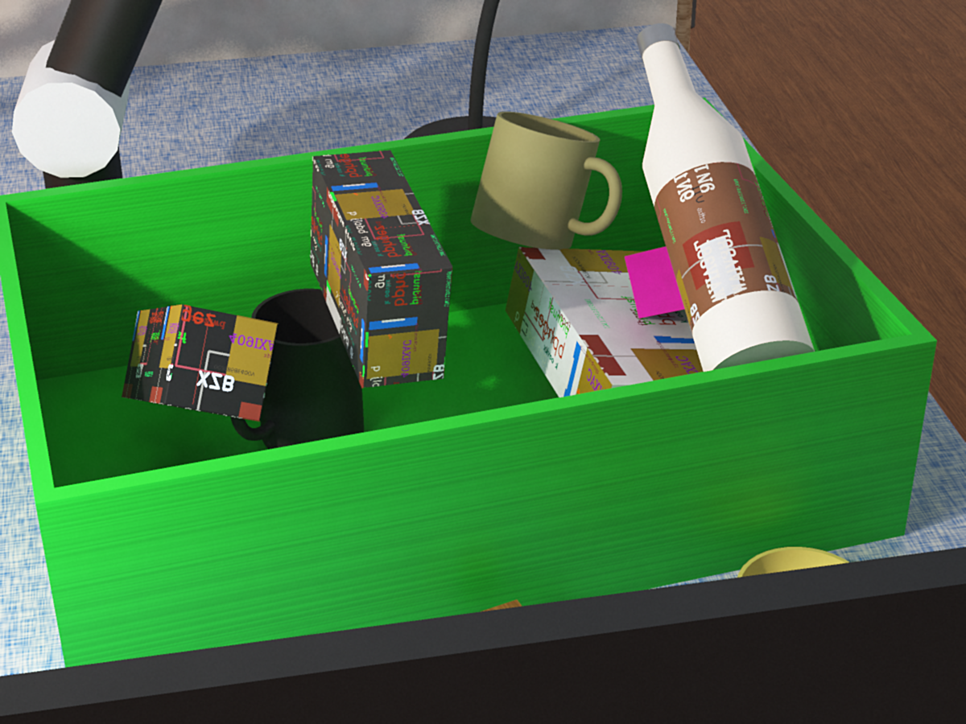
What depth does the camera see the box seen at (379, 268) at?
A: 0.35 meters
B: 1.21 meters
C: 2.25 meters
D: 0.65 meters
B
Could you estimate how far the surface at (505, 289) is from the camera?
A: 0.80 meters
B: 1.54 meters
B
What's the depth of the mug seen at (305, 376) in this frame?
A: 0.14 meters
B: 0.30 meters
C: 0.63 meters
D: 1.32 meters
D
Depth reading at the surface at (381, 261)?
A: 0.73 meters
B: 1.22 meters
B
